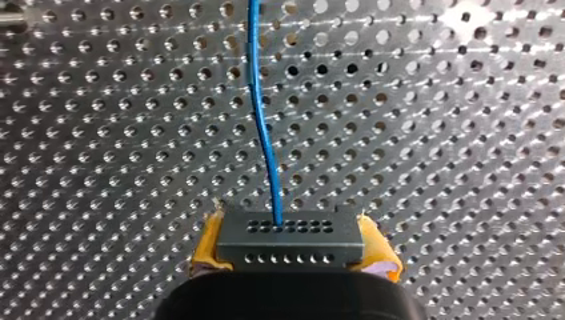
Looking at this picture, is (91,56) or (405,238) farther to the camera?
(405,238)

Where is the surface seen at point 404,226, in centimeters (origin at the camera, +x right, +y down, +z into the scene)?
(9.4, 4.3, 31.4)

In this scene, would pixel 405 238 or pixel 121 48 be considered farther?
pixel 405 238

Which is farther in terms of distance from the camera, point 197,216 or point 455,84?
point 197,216

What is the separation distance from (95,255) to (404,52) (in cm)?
29.2

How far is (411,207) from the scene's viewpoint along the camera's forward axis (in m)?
0.305

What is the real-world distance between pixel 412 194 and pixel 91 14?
0.257 m

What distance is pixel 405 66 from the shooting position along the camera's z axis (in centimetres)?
26.7

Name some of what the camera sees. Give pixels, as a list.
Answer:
- connector [289,231]

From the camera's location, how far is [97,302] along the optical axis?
363 mm

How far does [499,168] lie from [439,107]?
0.214 feet

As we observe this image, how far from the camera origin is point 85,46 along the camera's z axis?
27.5cm

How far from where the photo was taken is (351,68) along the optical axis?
0.890ft

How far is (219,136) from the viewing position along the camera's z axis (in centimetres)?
29.4

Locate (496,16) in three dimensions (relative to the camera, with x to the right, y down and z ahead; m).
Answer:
(0.133, -0.097, 0.252)

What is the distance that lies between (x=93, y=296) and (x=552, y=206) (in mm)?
382

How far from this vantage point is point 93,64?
0.279 meters

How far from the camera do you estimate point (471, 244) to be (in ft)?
1.029
